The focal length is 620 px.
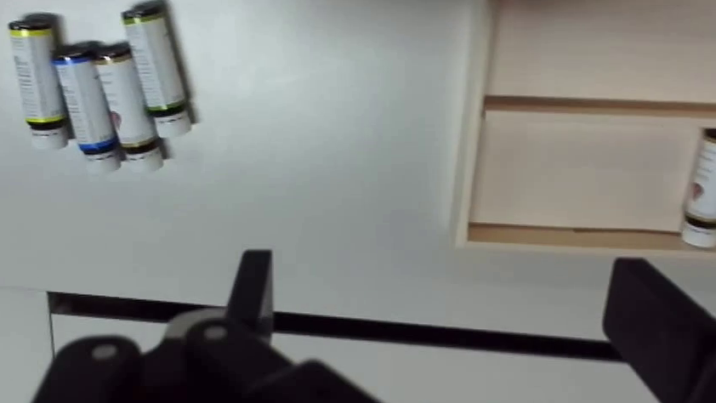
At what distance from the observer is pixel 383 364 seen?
0.485 metres

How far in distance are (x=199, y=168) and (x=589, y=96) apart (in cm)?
25.9

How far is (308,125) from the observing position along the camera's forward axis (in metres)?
0.409

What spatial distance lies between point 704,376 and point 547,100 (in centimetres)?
32.7

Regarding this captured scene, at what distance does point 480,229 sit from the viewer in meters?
0.439

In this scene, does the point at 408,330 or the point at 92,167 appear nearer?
the point at 92,167

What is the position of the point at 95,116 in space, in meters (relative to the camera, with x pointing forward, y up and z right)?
(0.378, 0.053, -0.162)

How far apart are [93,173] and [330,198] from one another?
0.156 metres

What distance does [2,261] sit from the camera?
17.13 inches

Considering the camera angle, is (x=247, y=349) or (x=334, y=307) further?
(x=334, y=307)

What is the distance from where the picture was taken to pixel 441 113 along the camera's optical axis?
0.411 meters

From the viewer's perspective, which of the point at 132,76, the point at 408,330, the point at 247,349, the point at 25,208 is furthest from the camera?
the point at 408,330

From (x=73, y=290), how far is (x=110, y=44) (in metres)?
0.184

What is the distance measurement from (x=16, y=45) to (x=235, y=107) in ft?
0.435

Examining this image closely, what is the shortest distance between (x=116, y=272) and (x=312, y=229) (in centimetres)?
14.6

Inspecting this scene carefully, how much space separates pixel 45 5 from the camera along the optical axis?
0.370 meters

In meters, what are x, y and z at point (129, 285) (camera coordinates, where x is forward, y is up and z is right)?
(0.447, -0.061, -0.167)

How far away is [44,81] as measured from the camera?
36.9 centimetres

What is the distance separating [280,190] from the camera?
16.76 inches

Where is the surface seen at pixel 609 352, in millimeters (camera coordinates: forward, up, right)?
(491, -117, 193)

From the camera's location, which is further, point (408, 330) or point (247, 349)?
point (408, 330)

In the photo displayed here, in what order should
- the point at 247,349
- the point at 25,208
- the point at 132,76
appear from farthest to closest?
the point at 25,208
the point at 132,76
the point at 247,349

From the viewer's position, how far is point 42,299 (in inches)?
17.69
